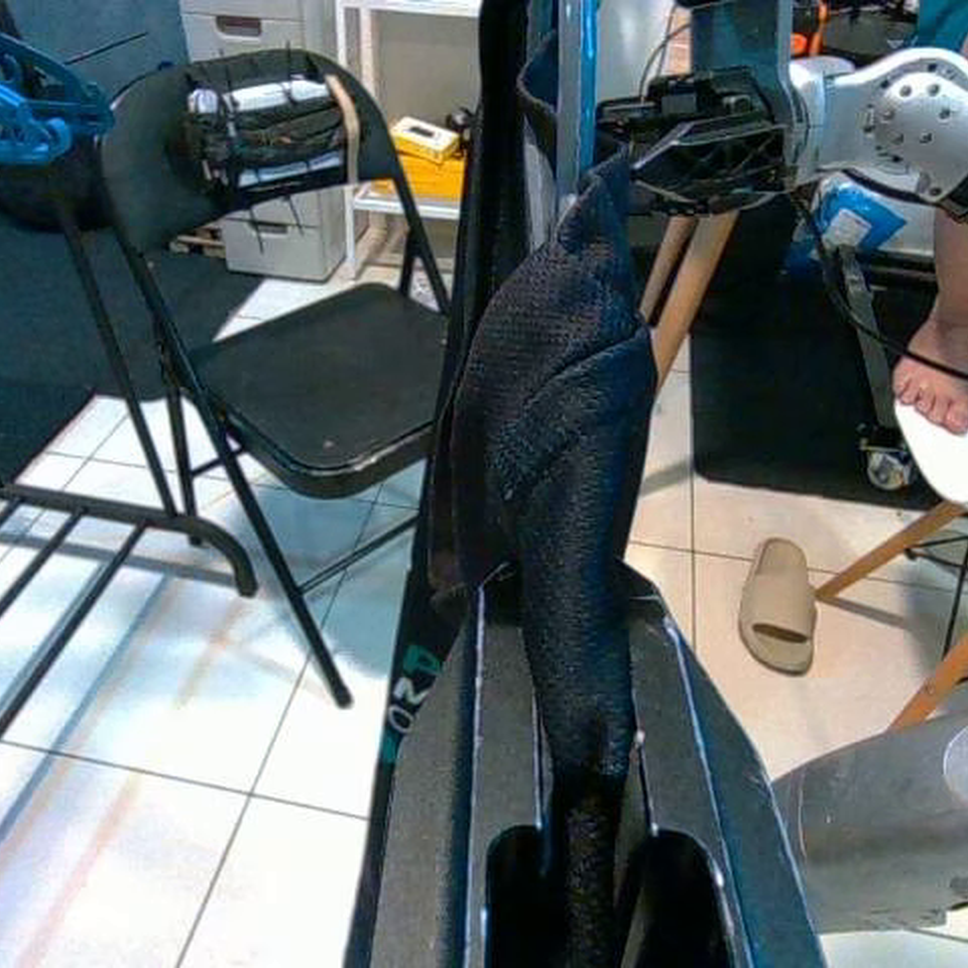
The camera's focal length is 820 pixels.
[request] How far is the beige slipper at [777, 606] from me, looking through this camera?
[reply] 4 ft
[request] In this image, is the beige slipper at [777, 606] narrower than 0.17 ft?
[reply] no
